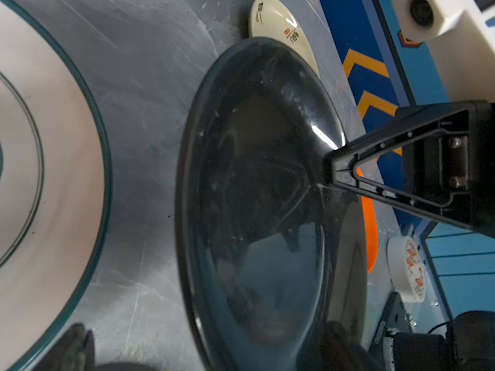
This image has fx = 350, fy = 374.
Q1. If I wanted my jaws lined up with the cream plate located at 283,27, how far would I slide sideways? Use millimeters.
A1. Right by 106 mm.

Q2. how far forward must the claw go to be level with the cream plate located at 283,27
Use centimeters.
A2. 40.2 cm.

